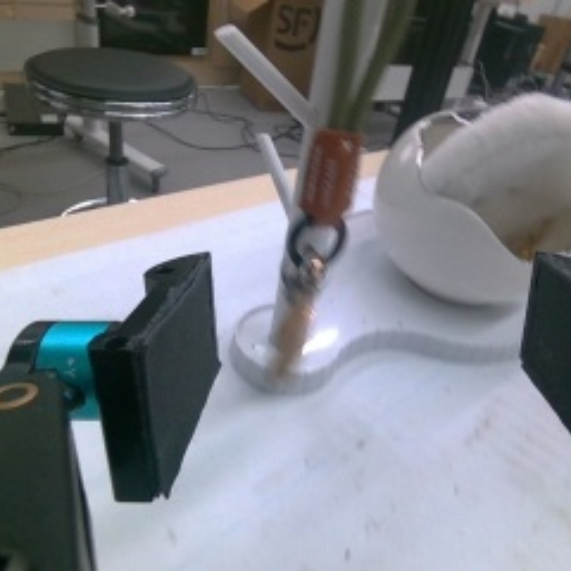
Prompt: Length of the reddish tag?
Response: 38 mm

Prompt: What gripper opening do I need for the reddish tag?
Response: 20 mm

